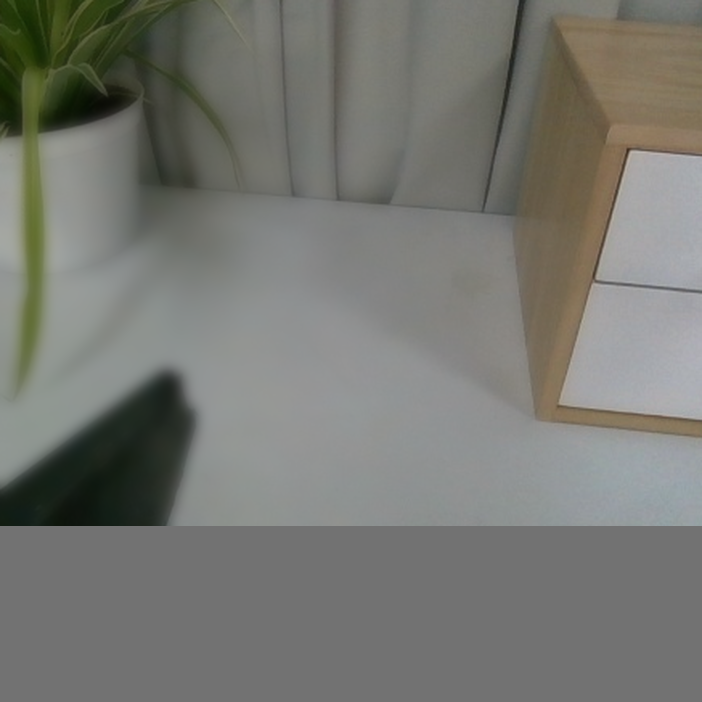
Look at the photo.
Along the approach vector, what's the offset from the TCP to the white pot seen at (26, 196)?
29 cm.

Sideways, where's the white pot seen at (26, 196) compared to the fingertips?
Left by 23 cm.

